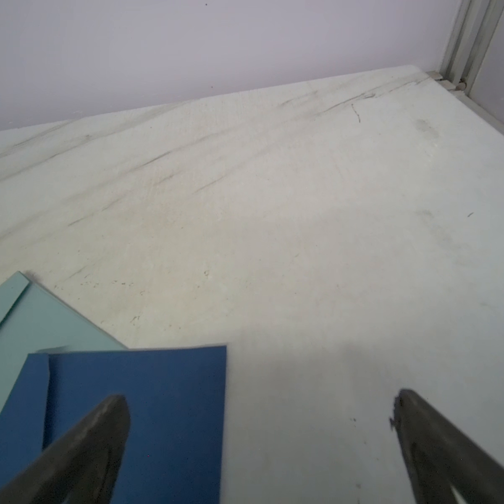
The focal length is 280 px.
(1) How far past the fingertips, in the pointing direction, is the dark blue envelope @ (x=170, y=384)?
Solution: 0.036 m ahead.
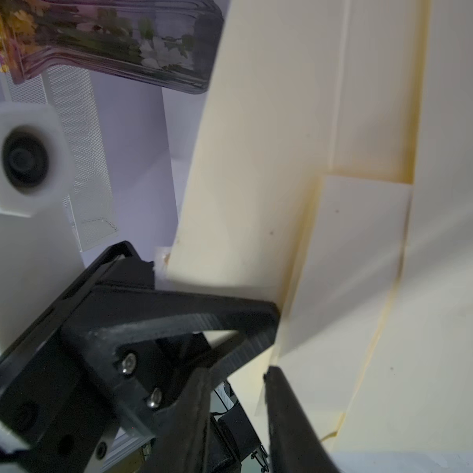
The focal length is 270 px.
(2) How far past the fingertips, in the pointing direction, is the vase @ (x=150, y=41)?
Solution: 0.274 m ahead.
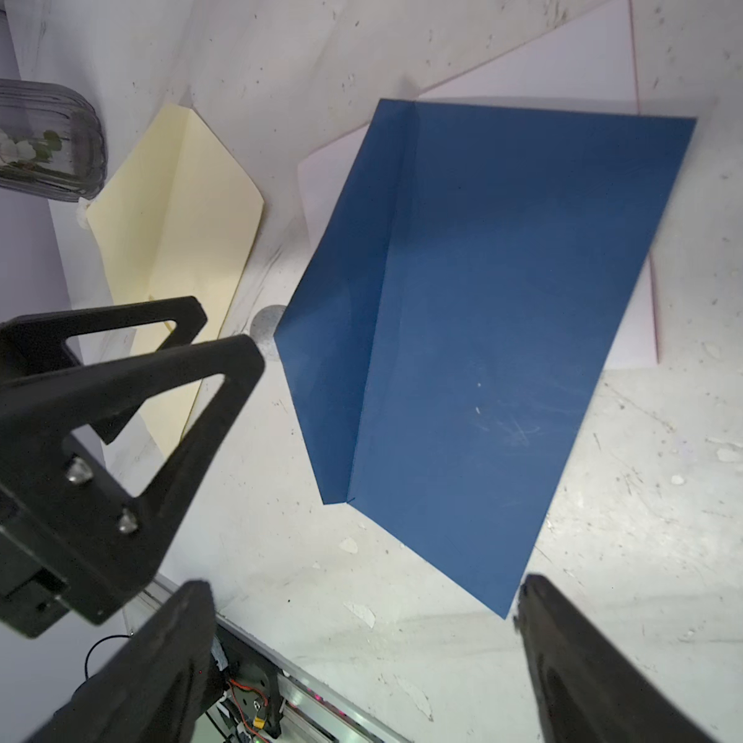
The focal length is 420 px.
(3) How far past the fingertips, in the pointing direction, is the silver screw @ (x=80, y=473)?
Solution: 0.028 m ahead.
